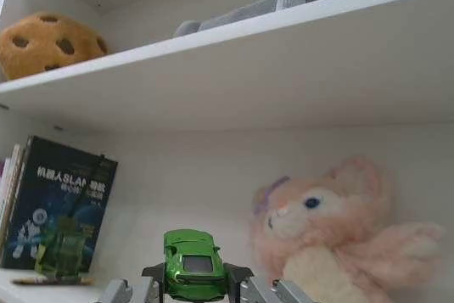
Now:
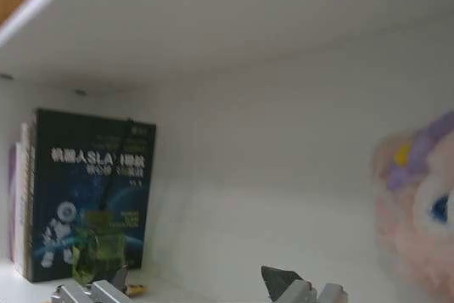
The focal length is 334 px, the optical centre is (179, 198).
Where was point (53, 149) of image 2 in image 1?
[39, 167]
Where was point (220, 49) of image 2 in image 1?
[172, 121]
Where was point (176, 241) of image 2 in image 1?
[121, 250]
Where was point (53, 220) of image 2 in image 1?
[28, 221]
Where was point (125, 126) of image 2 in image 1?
[96, 159]
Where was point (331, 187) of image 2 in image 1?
[229, 215]
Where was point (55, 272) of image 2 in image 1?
[20, 263]
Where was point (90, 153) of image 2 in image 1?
[65, 175]
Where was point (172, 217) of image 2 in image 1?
[121, 232]
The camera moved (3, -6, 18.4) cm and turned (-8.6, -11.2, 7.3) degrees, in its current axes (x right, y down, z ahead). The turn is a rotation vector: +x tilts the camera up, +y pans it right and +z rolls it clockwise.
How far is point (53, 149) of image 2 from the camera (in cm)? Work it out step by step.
In image 1: (39, 167)
Lens distortion: small
Without the rotation = (39, 167) rotated by (8.6, 11.2, -7.3) degrees = (103, 132)
Disparity in x = 103 − 53 = 50 px
Pixels from centre = 103 − 179 = -76 px
Depth = (focal length × move right − pixels from centre × move ahead) / disparity = (334 × 3 − (-76) × 18.4) / 50 = (1002 − (-1398.4)) / 50 = 2400.4 / 50 = 48.0 cm
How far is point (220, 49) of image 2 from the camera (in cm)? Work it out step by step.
In image 1: (172, 121)
Lens distortion: small
Without the rotation = (172, 121) rotated by (8.6, 11.2, -7.3) degrees = (225, 62)
Disparity in y = 62 − 49 = 13 px
Pixels from centre = 62 − 198 = -136 px
Depth = (focal length × move down − pixels from centre × move ahead) / disparity = (334 × (-6) − (-136) × 18.4) / 13 = (-2004 − (-2502.4)) / 13 = 498.4 / 13 = 38.3 cm
